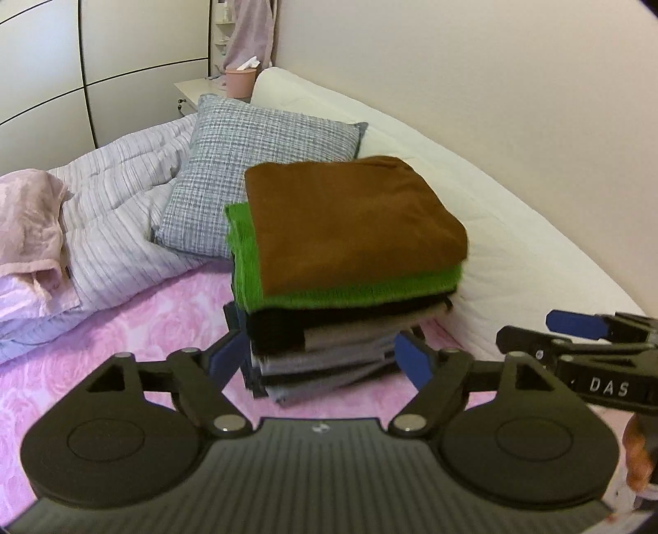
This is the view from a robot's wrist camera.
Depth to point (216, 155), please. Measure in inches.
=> That's 21.5 in.
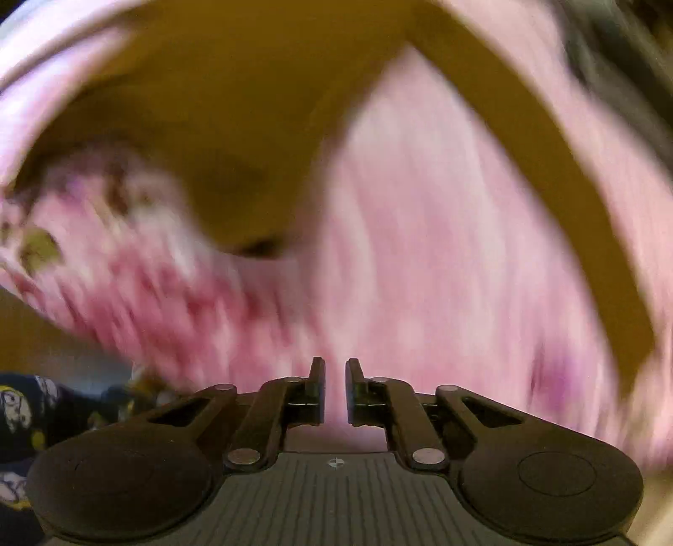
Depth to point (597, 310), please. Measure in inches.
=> That's 8.4 in.
